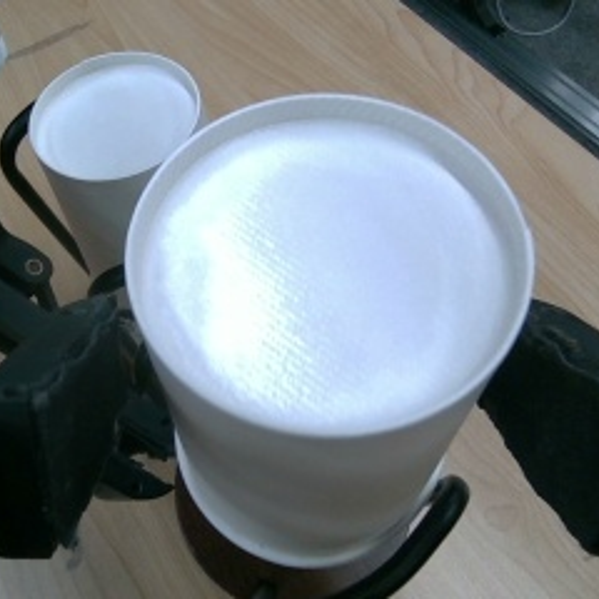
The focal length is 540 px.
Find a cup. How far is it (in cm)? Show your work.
Pixel: (118, 113)
Edge pixels: (63, 209), (151, 56)
Apparent size = sqrt((151 - 63)^2 + (209 - 56)^2) = 177 px
Real size ≈ 6.0 cm
Distance = focal length * real size / apparent size = 540 * 6.0 / 177 = 18.3 cm
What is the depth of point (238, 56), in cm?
39.0
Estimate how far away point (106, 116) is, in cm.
17.4
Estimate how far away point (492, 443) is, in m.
0.258
